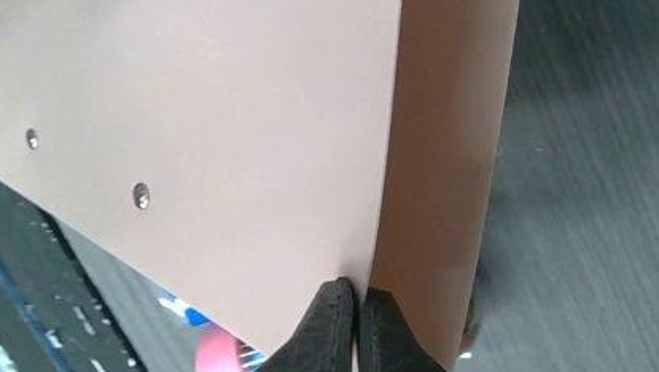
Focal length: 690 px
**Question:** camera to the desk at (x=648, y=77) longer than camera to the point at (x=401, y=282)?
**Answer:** yes

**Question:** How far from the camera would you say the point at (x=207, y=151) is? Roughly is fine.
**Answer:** 7 inches

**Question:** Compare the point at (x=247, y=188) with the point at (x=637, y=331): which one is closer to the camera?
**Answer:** the point at (x=247, y=188)

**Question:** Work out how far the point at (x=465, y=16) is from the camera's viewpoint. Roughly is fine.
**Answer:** 5 inches

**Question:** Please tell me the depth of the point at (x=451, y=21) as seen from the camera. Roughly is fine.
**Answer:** 5 inches

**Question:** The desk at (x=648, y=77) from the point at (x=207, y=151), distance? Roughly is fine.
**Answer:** 5 inches

